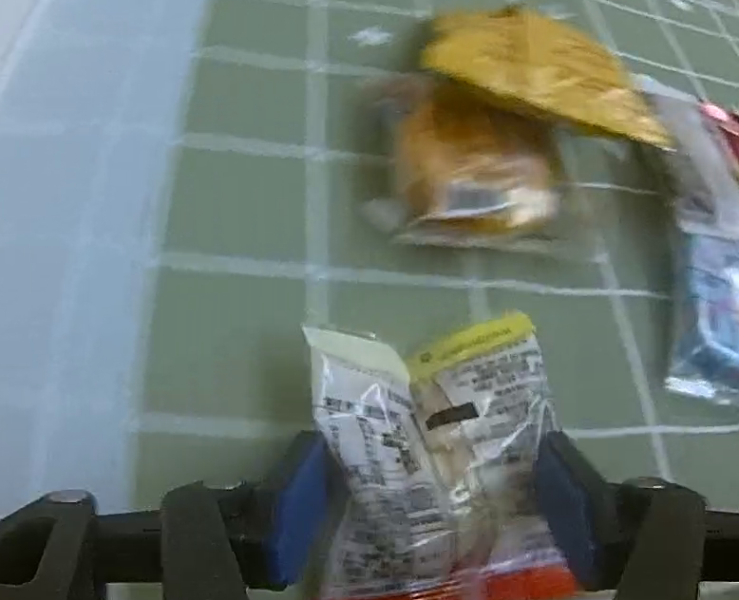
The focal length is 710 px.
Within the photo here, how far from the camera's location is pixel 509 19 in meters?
0.24

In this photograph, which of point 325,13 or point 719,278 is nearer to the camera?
point 719,278

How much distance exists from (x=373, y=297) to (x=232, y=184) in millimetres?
59

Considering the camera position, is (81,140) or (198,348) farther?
(81,140)

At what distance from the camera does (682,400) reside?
0.669 ft

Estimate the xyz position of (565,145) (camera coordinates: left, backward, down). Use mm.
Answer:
(-75, -263, -60)

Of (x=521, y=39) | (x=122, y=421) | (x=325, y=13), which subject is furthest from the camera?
(x=325, y=13)

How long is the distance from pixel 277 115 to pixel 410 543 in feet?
0.53

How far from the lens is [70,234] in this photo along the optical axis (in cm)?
19.7

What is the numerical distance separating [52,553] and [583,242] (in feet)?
0.66

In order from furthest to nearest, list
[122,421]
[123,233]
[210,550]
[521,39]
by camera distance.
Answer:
[521,39]
[123,233]
[122,421]
[210,550]

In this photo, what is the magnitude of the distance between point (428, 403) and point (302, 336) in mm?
60

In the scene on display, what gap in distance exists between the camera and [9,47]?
238 mm

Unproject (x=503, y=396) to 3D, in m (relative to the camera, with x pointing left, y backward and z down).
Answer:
(-0.026, -0.138, 0.019)

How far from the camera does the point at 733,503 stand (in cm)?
18.5

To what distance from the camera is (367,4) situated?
0.29m

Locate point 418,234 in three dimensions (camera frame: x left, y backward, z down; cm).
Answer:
(-1.5, -21.5, -2.0)

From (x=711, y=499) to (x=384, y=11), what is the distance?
23.4 centimetres

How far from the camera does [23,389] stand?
167mm

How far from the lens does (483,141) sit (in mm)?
218

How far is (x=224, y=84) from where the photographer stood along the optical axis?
0.808ft

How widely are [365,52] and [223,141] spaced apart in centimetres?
7.9
